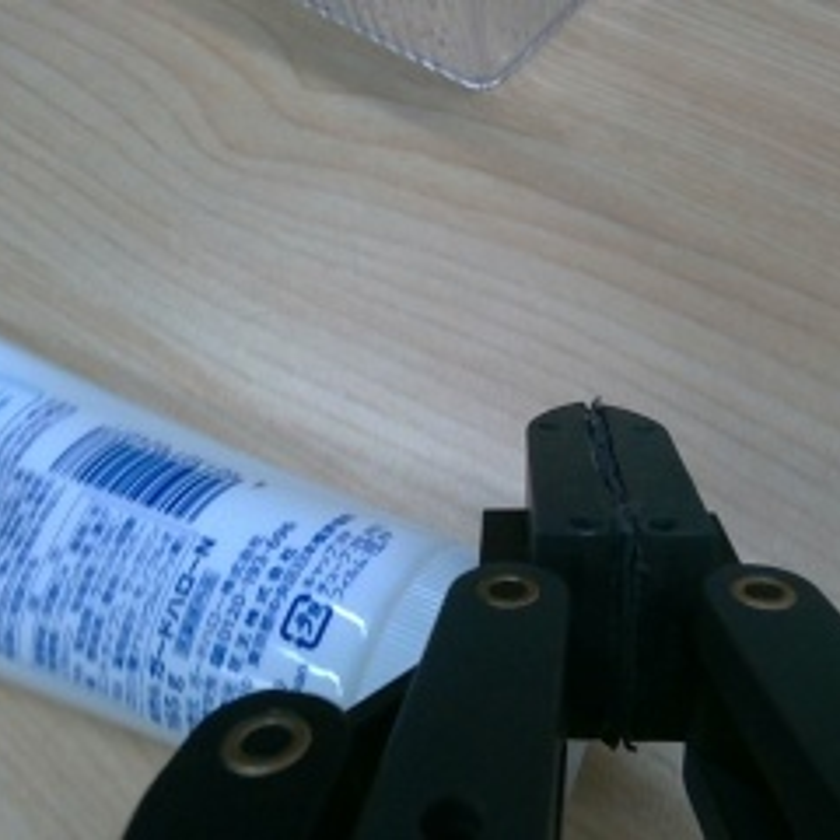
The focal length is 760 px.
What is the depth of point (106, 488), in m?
0.130
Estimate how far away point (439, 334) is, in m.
0.156
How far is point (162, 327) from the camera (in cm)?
16.2
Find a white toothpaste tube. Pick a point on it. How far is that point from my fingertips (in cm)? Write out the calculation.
Where the fingertips would meet: pixel (587, 463), depth ≈ 11.2 cm
White toothpaste tube: pixel (29, 530), depth ≈ 12.9 cm
Forward = object depth - fingertip depth = 12.9 - 11.2 = 1.7 cm
Right of the fingertips ≈ -9.3 cm
Down from the fingertips ≈ 1.2 cm
Distance = sqrt(forward^2 + right^2 + down^2) = sqrt(1.7^2 + (-9.3)^2 + 1.2^2) = 9.5 cm
